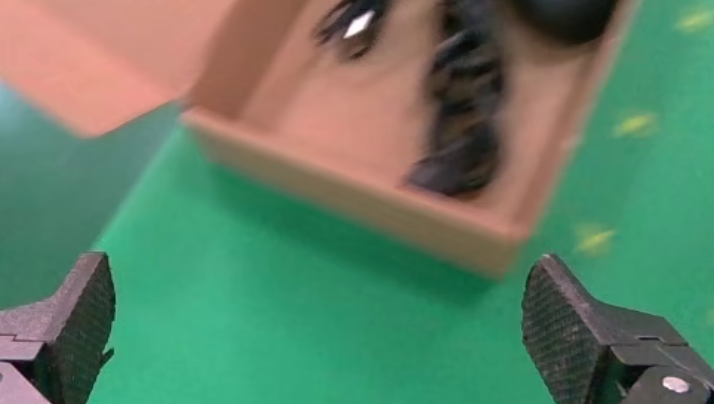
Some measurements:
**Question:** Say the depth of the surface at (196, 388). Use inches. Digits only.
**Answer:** 12.7

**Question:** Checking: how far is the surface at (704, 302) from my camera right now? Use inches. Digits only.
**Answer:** 12.6

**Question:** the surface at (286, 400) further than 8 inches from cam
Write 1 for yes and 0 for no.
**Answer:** 1

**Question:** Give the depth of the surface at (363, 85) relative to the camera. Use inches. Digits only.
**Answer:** 15.4

